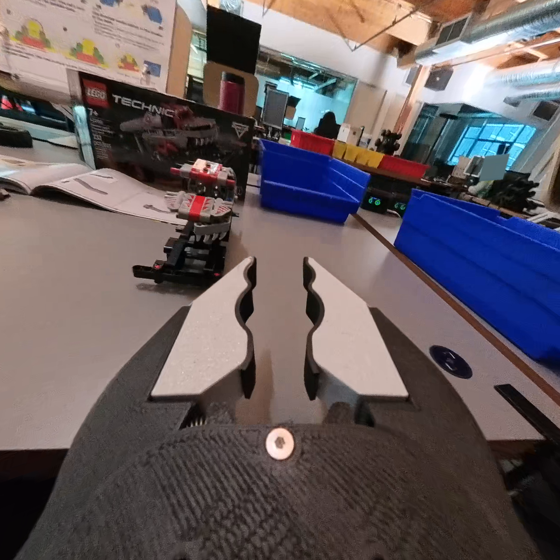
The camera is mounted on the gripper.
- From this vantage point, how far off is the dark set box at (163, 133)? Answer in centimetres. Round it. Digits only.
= 39
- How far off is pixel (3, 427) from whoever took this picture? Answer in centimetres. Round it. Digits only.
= 10
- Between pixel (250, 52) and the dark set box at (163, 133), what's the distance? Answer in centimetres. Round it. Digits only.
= 143
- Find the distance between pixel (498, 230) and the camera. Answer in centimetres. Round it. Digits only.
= 27
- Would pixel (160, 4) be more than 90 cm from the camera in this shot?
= No.
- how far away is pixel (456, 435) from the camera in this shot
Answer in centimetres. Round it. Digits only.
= 5
